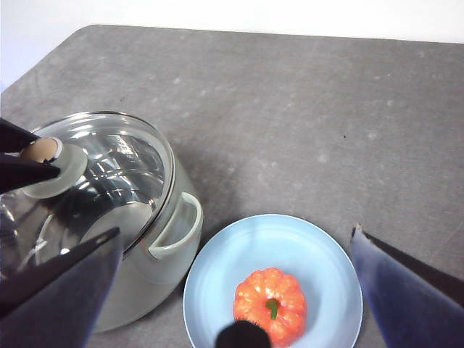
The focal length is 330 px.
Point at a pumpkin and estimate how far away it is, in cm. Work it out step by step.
Location: (270, 296)
Endpoints: (242, 281), (304, 326)
Apparent size = sqrt((304 - 242)^2 + (326 - 281)^2) = 77 px
Real size ≈ 7.5 cm
Depth = focal length * real size / apparent size = 330 * 7.5 / 77 = 32.1 cm
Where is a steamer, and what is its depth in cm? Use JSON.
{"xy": [156, 269], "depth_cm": 33.8}
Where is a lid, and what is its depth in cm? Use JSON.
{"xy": [115, 170], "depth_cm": 45.9}
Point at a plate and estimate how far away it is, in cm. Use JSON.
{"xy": [311, 262], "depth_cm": 40.1}
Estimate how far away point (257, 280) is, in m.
0.34
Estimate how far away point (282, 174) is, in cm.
49.5
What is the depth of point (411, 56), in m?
0.61
